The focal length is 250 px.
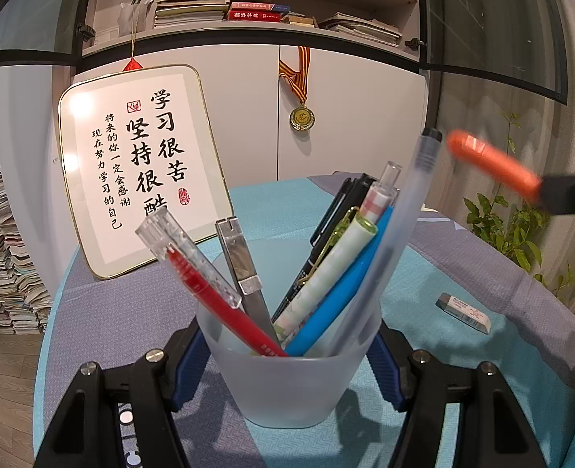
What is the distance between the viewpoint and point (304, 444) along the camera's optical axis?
0.349 ft

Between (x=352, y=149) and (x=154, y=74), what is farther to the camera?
(x=352, y=149)

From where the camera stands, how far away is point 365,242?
0.089 meters

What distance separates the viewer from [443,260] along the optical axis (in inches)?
10.51

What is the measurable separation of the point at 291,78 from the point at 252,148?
0.204m

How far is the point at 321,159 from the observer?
0.672m

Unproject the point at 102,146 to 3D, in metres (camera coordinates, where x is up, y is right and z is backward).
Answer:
(0.100, -0.207, -0.209)

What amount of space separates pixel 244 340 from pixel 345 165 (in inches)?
27.02

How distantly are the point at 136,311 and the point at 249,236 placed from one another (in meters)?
0.162

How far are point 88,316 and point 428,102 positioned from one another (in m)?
1.014

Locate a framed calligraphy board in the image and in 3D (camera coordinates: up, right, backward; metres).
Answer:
[132,169], at (0.074, -0.174, -0.234)

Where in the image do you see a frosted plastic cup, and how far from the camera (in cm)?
[290,379], 7.8 cm

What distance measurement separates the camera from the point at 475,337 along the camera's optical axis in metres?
0.163

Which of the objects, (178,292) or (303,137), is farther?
(303,137)

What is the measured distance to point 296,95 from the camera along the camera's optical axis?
55.6 centimetres

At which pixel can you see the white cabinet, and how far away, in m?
(351, 112), 0.625 m

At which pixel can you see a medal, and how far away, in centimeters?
[302, 118], 58.0 centimeters

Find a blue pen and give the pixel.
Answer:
(343,294)

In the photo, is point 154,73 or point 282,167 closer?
point 154,73

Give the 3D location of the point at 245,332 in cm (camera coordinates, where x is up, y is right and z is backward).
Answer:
(-3.9, -1.7, -9.2)

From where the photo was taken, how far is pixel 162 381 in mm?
64

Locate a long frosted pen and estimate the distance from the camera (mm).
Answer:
[395,229], 78 mm

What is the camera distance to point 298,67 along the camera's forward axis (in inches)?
20.40
